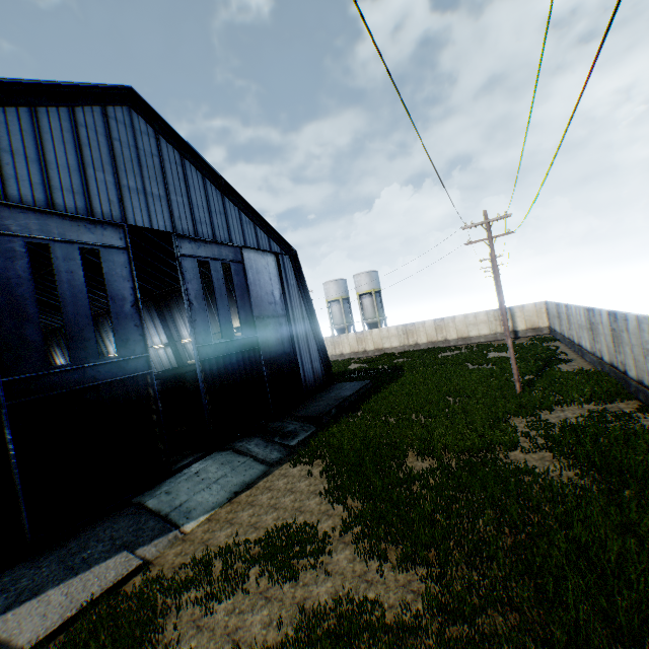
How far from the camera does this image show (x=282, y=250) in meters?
23.7

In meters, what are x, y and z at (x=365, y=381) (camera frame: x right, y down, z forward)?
(3.20, 4.47, 25.30)

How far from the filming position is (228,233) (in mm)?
19016

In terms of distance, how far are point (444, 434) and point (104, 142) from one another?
18.3 metres

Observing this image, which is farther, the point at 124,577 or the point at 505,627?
the point at 124,577

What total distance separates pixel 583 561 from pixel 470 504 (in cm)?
268

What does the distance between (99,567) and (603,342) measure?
74.8 ft

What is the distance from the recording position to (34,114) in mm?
11375

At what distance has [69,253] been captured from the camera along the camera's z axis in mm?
11469

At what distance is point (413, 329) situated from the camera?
42812 millimetres

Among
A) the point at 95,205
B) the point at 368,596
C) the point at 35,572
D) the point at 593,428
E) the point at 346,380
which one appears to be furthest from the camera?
the point at 346,380

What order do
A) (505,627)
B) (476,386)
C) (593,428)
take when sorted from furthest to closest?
(476,386), (593,428), (505,627)

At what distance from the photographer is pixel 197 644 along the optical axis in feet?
20.6

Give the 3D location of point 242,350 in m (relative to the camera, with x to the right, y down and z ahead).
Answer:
(-4.57, 1.45, 18.16)

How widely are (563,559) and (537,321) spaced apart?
36.2 meters

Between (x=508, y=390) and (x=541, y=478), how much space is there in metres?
8.55

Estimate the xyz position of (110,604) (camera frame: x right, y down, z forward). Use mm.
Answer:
(-4973, 6501, 7523)

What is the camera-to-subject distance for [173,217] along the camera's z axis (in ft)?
51.9

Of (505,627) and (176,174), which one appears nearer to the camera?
(505,627)

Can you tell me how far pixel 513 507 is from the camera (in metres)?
8.14

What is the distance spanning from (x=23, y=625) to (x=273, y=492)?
21.8ft

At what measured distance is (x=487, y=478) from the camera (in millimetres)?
9570

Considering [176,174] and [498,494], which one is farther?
[176,174]
